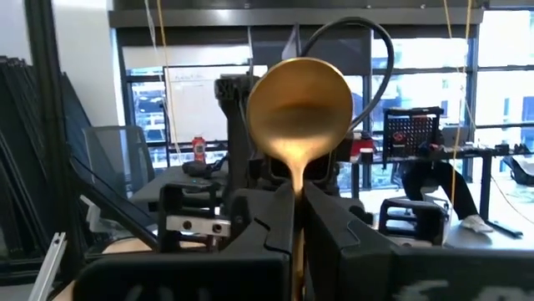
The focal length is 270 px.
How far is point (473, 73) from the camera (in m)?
3.54
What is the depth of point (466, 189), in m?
2.65
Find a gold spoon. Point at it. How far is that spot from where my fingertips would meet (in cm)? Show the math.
Where the fingertips would meet: pixel (298, 196), depth: about 10.9 cm
Gold spoon: pixel (299, 109), depth: about 11.8 cm
Forward = object depth - fingertip depth = 11.8 - 10.9 = 0.9 cm
Right of the fingertips: about 0.1 cm
Down from the fingertips: about -3.6 cm
Distance = sqrt(forward^2 + right^2 + down^2) = sqrt(0.9^2 + 0.1^2 + (-3.6)^2) = 3.7 cm
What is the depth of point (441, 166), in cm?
261.0
